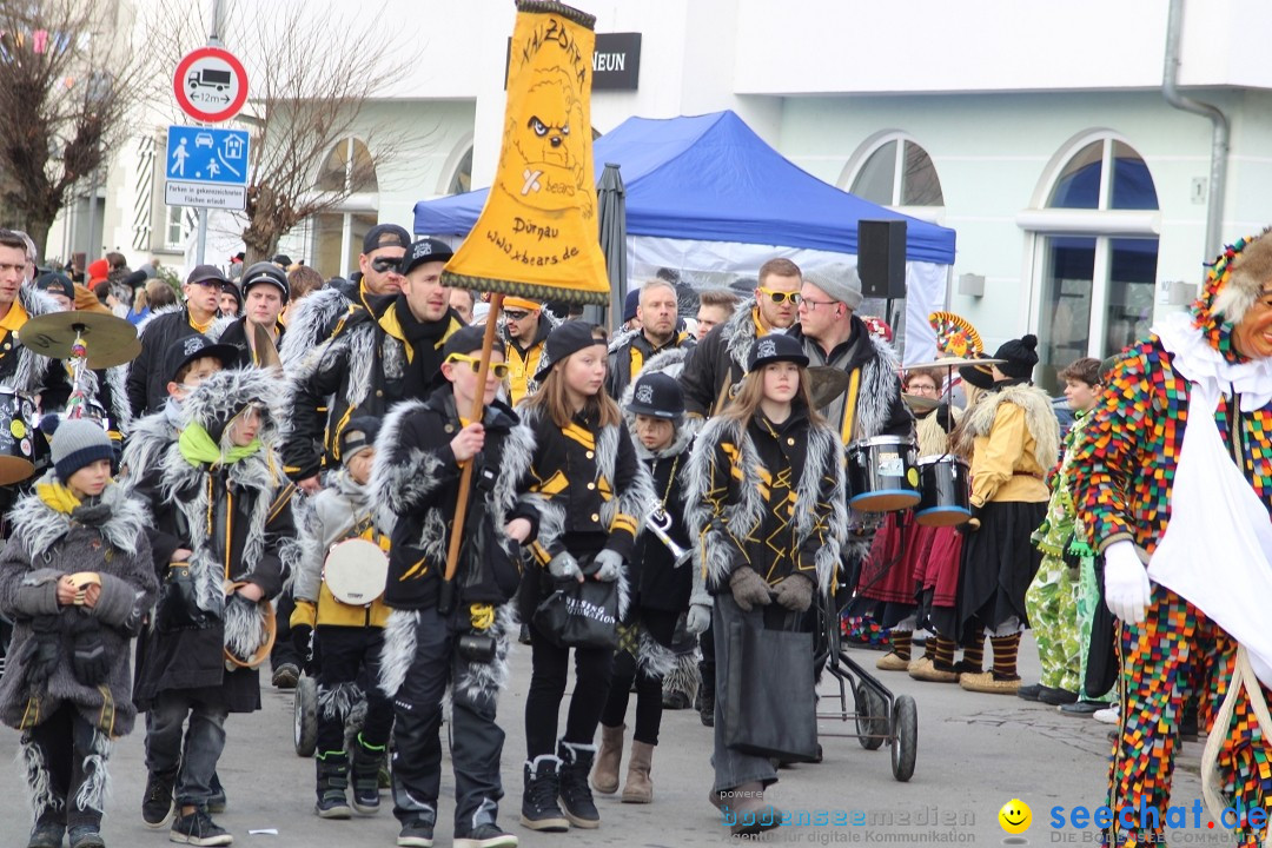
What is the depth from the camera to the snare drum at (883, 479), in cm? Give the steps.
Opposite edges: (883, 435), (883, 513)
Physical size parallel to the image plane ≈ 32.5 cm
Size in the image = 513 - 435 = 78 px
Focal length ≈ 3670 px
Distance = focal length * physical size / size in the image = 3670 * 32.5 / 78 = 1529.2 cm
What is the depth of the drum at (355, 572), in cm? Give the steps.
Opposite edges: (355, 537), (355, 606)
Physical size parallel to the image plane ≈ 25.4 cm
Size in the image = 606 - 537 = 69 px
Distance = focal length * physical size / size in the image = 3670 * 25.4 / 69 = 1351.0 cm
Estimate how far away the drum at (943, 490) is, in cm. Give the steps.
Opposite edges: (944, 454), (943, 526)
Physical size parallel to the image plane ≈ 32.6 cm
Size in the image = sqrt((944 - 943)^2 + (526 - 454)^2) = 72 px
Distance = focal length * physical size / size in the image = 3670 * 32.6 / 72 = 1661.7 cm
